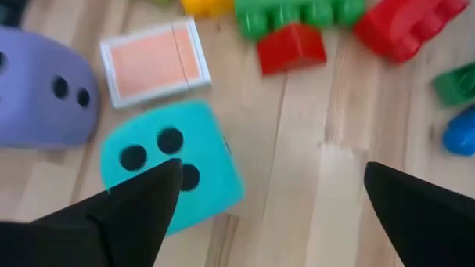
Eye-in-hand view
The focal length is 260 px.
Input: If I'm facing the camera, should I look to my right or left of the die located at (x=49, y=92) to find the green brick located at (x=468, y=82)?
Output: Left.
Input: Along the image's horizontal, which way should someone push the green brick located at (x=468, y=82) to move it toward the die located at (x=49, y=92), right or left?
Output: Left.
